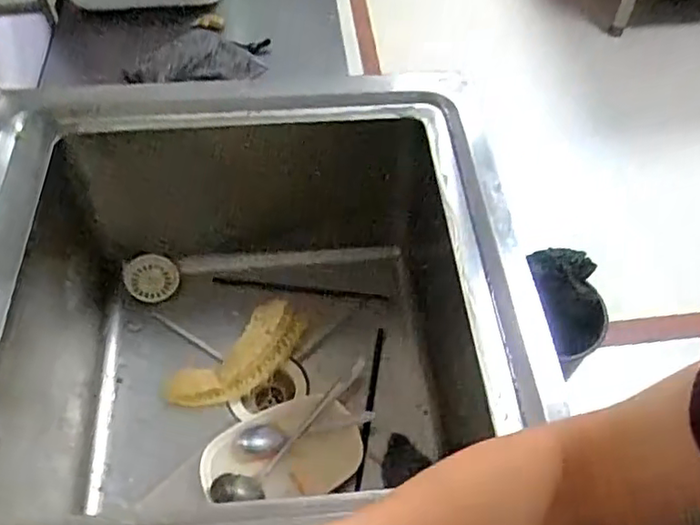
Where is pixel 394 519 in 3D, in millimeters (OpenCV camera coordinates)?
(27, 155, 372)

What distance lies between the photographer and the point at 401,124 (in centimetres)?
76.0

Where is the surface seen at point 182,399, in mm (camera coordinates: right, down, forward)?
(-220, 180, 813)

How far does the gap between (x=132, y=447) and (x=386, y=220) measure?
47.5 cm

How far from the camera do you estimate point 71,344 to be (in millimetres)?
771

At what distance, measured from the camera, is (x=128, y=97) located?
772 mm

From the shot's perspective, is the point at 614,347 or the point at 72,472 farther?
the point at 614,347

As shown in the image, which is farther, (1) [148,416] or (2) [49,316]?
(1) [148,416]

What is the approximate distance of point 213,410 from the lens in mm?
837

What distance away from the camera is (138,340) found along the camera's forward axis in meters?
0.88

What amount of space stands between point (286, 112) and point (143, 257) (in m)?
0.34

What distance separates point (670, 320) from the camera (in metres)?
1.46

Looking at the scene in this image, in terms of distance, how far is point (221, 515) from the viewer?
48.7cm

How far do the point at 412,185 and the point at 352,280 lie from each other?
17.6 centimetres

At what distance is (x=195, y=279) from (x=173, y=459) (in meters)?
0.26

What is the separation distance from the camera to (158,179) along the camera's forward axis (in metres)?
0.85

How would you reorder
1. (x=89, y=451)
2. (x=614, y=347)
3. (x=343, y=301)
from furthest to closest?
(x=614, y=347), (x=343, y=301), (x=89, y=451)

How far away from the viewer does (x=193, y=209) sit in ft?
2.98

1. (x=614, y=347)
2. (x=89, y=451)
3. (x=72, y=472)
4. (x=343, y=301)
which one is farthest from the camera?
(x=614, y=347)

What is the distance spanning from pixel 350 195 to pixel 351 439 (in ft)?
1.11

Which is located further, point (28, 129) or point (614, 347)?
point (614, 347)

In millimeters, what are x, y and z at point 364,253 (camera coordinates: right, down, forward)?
(22, -14, 939)

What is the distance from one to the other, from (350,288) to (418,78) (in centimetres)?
33.7
